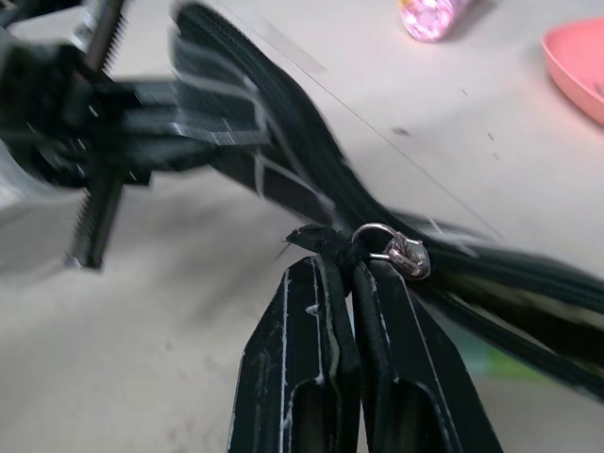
Query: please estimate depth for the spot at 183,41
Round it.
Result: 10 centimetres
Query: please estimate depth for the spot at 51,330
Round it.
Result: 20 centimetres
Query: please estimate depth for the spot at 213,418
Round it.
Result: 17 centimetres
Query: please estimate depth for the spot at 66,125
Round it.
Result: 14 centimetres
